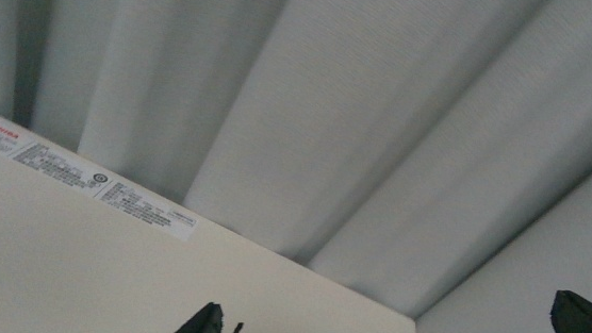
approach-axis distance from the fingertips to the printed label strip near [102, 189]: 16.3 centimeters.
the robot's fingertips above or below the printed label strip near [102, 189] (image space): Below.
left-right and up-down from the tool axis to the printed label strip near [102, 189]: Left 15.8 centimeters; down 5.4 centimeters.
